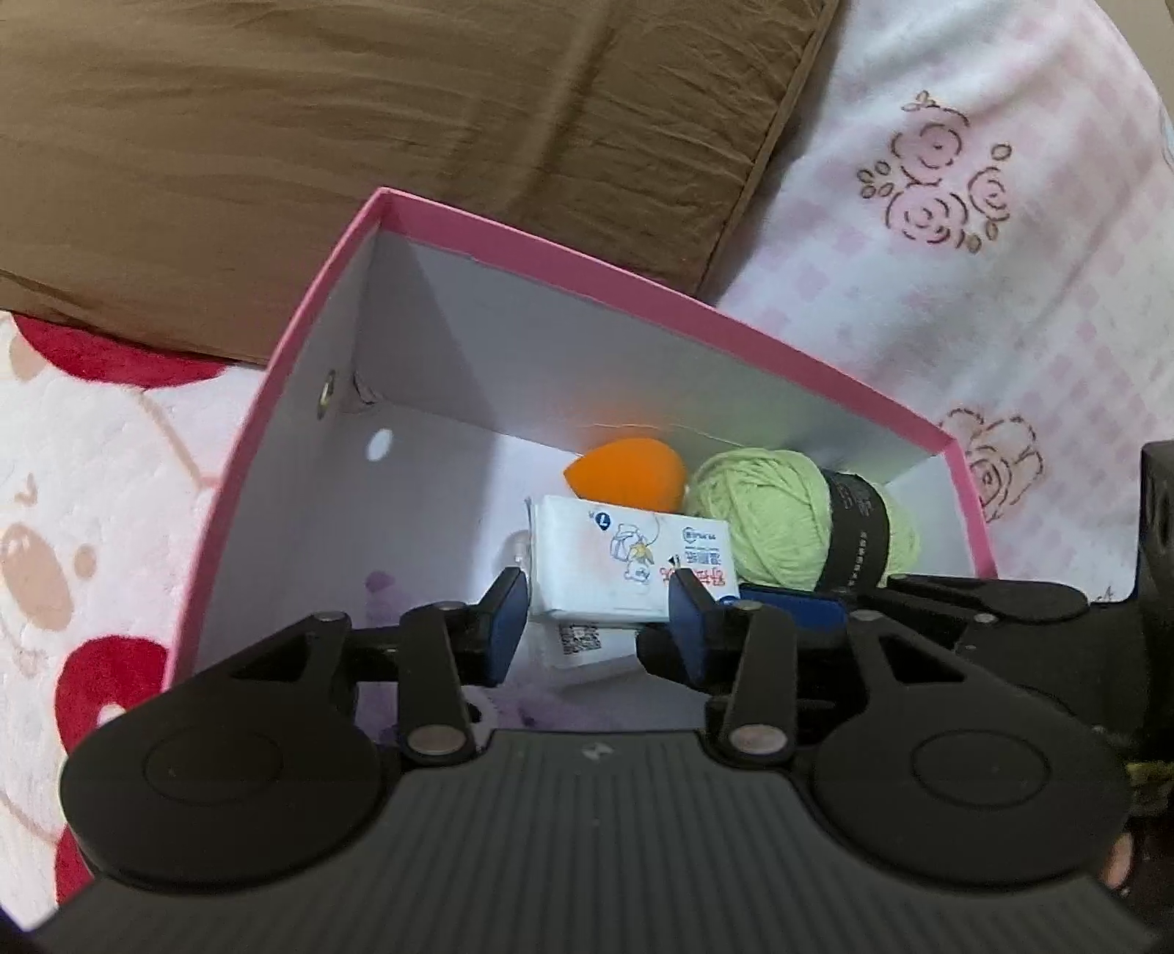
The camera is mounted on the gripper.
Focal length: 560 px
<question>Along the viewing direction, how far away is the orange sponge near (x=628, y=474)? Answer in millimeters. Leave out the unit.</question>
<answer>235</answer>
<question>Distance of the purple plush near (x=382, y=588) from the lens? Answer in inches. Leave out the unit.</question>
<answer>7.7</answer>
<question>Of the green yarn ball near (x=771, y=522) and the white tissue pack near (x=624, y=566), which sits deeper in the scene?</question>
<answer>green yarn ball</answer>
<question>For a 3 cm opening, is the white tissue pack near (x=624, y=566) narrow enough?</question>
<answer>no</answer>
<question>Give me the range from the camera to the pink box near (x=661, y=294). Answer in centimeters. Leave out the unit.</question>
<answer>17.6</answer>
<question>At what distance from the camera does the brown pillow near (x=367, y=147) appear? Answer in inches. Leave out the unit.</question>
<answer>6.1</answer>
